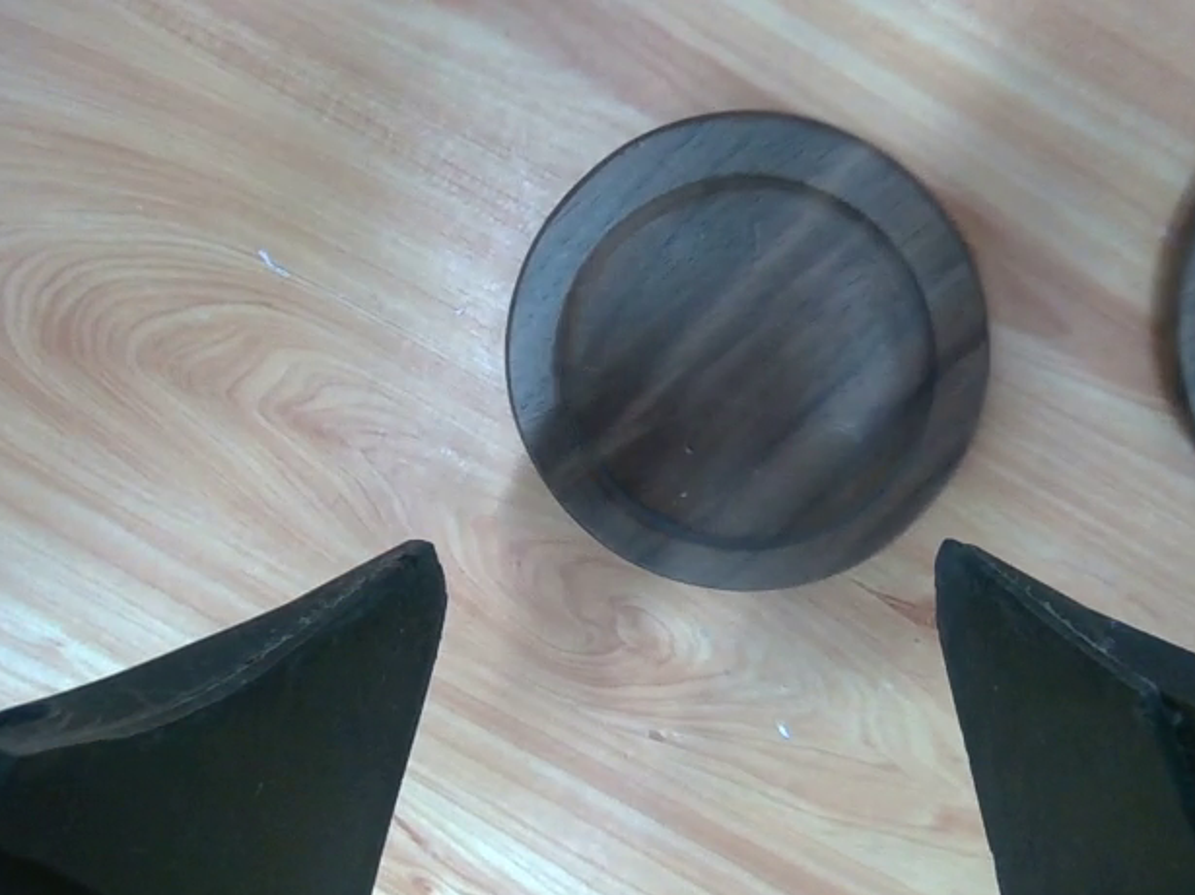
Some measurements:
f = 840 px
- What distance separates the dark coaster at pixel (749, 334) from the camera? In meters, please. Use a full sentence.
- The camera is separated from the dark coaster at pixel (749, 334) by 0.154m.
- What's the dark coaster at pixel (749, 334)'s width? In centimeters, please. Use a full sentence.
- To grasp the dark coaster at pixel (749, 334), the gripper must open about 8.9cm.
